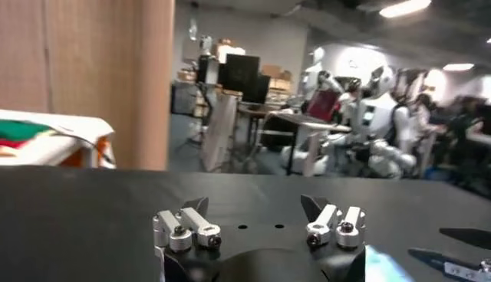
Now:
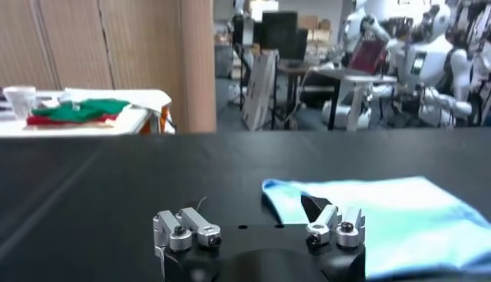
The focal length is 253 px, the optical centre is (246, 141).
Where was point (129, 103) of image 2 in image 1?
[51, 129]
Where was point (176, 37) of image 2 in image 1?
[133, 67]
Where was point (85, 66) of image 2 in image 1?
[19, 85]
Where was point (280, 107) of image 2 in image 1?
[239, 148]
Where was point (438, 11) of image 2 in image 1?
[382, 73]
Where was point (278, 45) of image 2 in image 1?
[241, 87]
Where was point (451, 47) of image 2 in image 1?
[394, 104]
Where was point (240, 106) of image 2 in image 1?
[199, 144]
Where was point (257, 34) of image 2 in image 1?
[221, 76]
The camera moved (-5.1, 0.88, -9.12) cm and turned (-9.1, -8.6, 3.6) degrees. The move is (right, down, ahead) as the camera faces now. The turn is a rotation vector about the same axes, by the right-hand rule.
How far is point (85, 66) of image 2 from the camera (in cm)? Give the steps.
In image 1: (19, 85)
Lens distortion: small
Corrected for the turn = (19, 85) rotated by (9.1, 8.6, -3.6) degrees = (68, 63)
Disparity in x = 68 − 85 = -17 px
Pixels from centre = 68 − 246 = -178 px
Depth = (focal length × move right − pixels from centre × move ahead) / disparity = (253 × (-5.1) − (-178) × (-9.12)) / (-17) = (-1290.3 − 1623.36) / (-17) = -2913.66 / (-17) = 171.4 cm
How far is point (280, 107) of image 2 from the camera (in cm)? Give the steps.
In image 1: (239, 148)
Lens distortion: small
Corrected for the turn = (239, 148) rotated by (9.1, 8.6, -3.6) degrees = (276, 107)
Disparity in x = 276 − 280 = -4 px, too small to triangulate
Estimated depth ≈ 278.3 cm
